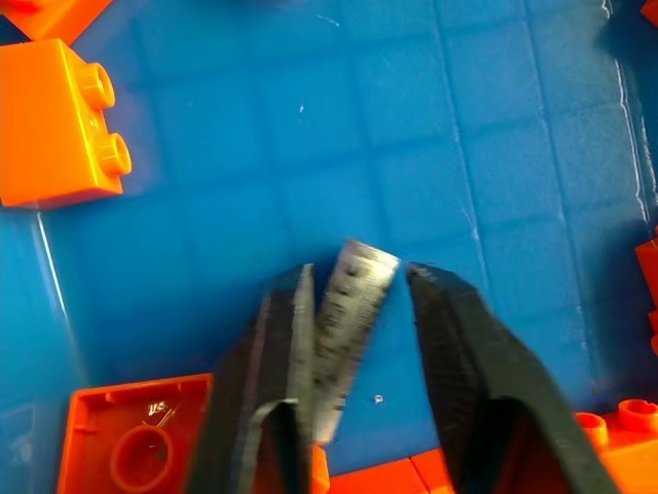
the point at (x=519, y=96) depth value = 4.3 in
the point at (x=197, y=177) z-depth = 4.0 in
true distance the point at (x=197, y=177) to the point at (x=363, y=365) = 2.5 in
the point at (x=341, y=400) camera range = 3.8 in
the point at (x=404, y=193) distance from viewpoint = 4.2 in
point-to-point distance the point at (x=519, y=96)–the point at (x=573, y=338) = 2.7 in
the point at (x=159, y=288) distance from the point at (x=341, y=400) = 2.1 in
